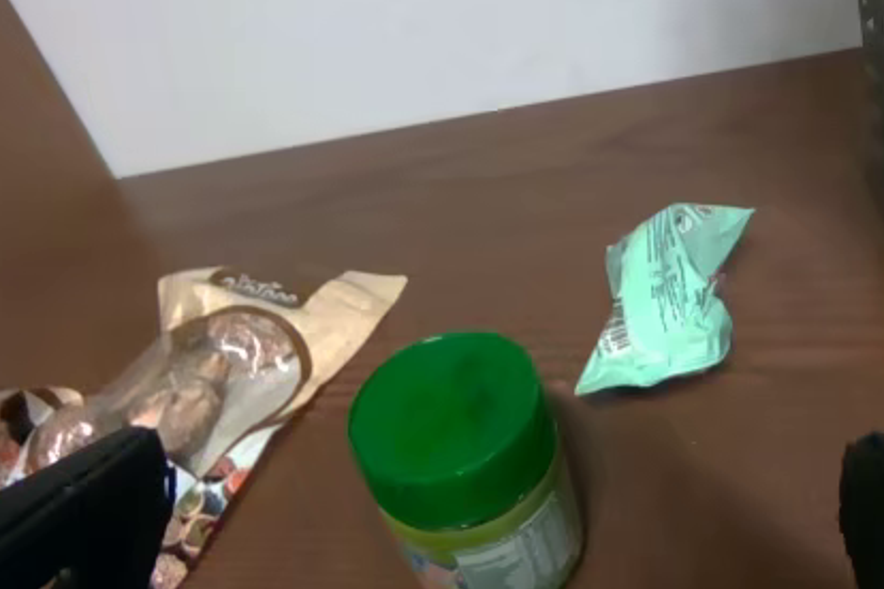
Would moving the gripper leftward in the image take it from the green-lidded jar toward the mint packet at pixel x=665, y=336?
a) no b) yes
a)
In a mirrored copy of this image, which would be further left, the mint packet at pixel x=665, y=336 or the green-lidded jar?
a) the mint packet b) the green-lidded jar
a)
